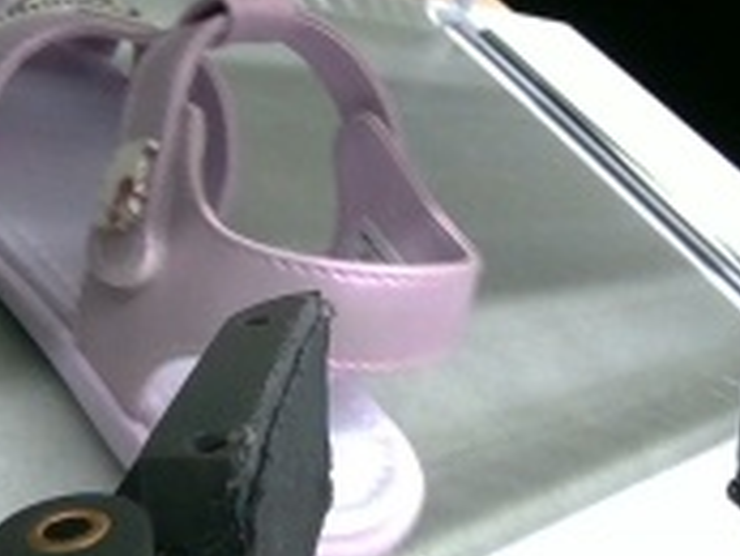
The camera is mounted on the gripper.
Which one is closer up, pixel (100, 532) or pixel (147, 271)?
Pixel (100, 532).
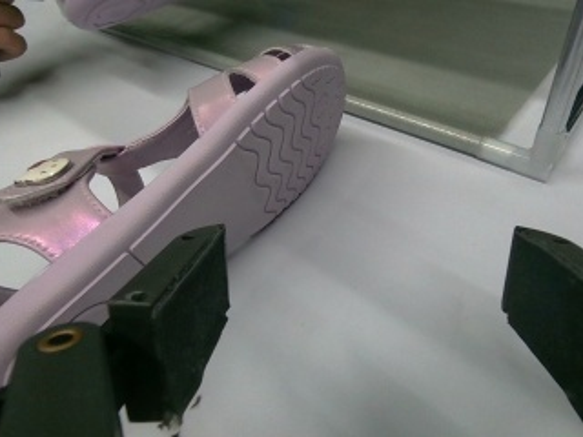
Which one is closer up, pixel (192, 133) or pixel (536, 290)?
Pixel (536, 290).
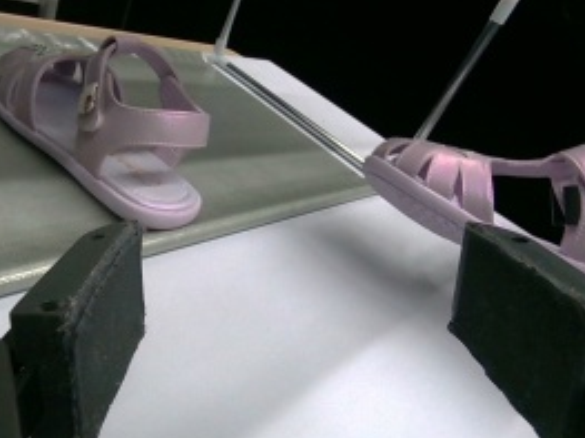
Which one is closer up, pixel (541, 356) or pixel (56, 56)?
Pixel (541, 356).
